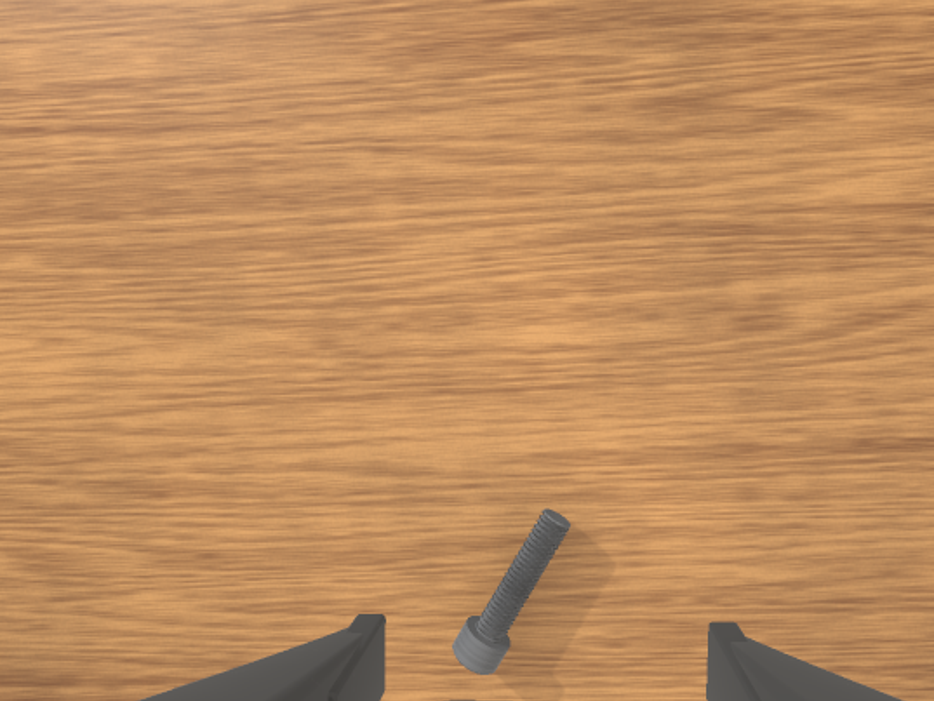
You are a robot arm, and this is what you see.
fingertips to the bolt at (491, 628) under 1.4 centimetres?
[a] Yes
[b] No
Answer:
[b]
fingertips to the surface at (11, 600) under 5.9 centimetres?
[a] Yes
[b] No
Answer:
[b]
fingertips to the surface at (915, 524) under 6 centimetres?
[a] Yes
[b] No
Answer:
[b]
